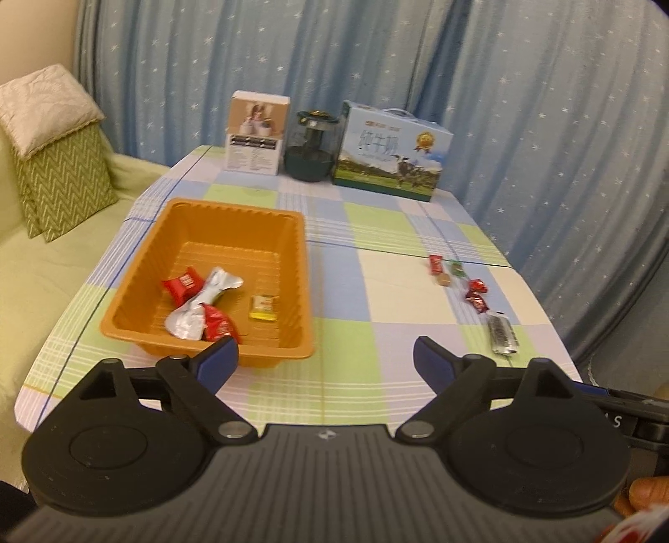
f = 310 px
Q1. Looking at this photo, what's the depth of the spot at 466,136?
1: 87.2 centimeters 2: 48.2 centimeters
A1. 1

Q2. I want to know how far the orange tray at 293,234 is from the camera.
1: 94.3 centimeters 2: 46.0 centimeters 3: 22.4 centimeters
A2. 2

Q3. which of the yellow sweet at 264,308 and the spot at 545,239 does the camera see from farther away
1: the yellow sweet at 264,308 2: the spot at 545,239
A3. 2

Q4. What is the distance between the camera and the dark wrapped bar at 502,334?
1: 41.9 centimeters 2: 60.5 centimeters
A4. 1

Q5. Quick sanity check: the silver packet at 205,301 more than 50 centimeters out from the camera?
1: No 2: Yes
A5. 1

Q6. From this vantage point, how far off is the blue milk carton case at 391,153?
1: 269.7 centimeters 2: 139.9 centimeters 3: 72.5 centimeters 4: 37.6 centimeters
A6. 3

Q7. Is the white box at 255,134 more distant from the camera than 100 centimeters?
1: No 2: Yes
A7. 1

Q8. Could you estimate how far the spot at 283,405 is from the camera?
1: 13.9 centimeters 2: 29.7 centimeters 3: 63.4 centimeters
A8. 2

